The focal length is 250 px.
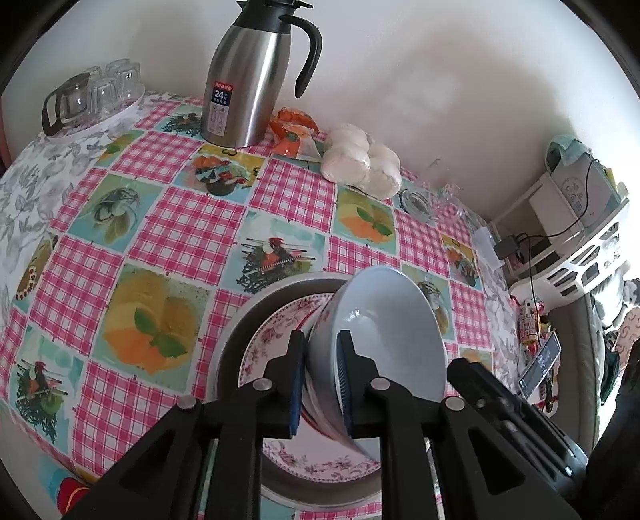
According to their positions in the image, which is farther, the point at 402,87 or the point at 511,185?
the point at 511,185

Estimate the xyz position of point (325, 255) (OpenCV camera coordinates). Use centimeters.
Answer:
(0.9, -2.7, 33.0)

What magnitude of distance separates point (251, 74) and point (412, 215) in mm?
390

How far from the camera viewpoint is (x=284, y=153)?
0.370 m

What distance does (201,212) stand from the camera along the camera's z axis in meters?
0.287

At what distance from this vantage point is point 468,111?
1.335 feet

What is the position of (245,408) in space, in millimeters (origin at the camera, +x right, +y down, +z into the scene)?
(-22, 40, 64)

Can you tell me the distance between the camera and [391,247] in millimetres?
386

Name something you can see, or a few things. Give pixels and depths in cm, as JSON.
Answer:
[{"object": "wide grey dish", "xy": [240, 320], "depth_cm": 19.4}, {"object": "orange snack pack", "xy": [292, 132], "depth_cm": 36.6}, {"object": "light blue bowl", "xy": [392, 320], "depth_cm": 15.7}, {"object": "steel thermos", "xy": [248, 80], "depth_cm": 26.2}, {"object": "pink floral plate", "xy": [280, 332], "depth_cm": 21.7}]

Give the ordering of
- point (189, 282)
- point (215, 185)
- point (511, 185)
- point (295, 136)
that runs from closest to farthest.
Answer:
point (189, 282) < point (215, 185) < point (295, 136) < point (511, 185)

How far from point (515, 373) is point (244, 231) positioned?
2.005ft

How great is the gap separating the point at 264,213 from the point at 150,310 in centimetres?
19.3

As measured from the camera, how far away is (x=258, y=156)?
374 mm

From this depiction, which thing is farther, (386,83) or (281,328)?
(386,83)

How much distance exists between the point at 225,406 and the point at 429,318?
14.1cm

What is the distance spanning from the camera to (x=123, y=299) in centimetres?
20.2

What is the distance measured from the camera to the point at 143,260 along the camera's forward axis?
0.229m

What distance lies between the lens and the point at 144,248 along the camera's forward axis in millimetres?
235
